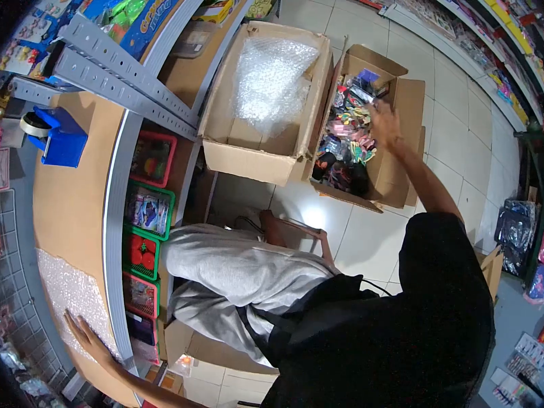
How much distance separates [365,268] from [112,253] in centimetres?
107.9

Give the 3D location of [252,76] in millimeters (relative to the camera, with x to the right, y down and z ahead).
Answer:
(-55, -337, 481)

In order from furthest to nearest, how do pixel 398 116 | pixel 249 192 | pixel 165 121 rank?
pixel 249 192 → pixel 398 116 → pixel 165 121

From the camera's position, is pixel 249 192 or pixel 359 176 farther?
pixel 249 192

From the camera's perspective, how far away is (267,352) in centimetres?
40.7

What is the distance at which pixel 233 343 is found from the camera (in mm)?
481

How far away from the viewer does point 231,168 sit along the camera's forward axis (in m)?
0.472

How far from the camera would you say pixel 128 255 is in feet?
1.650

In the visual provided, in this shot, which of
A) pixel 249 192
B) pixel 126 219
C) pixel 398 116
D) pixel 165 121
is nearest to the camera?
pixel 165 121

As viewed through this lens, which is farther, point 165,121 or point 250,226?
point 250,226

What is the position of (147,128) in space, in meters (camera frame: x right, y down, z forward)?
(-0.334, -0.198, 0.459)

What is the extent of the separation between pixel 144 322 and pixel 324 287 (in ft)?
1.972

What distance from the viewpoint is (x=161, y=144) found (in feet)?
1.514

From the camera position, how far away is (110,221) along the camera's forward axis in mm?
248

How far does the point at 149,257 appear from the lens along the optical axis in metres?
0.528

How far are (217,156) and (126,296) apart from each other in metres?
0.549

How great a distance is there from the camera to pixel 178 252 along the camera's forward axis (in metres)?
0.453

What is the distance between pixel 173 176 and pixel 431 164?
4.281 feet

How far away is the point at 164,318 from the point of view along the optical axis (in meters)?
0.565

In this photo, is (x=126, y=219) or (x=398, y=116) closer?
(x=398, y=116)

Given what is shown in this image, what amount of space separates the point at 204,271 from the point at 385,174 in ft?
1.663

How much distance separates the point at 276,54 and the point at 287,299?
586 mm

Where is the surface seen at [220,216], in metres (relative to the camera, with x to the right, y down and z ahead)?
(-0.236, 0.057, 0.934)
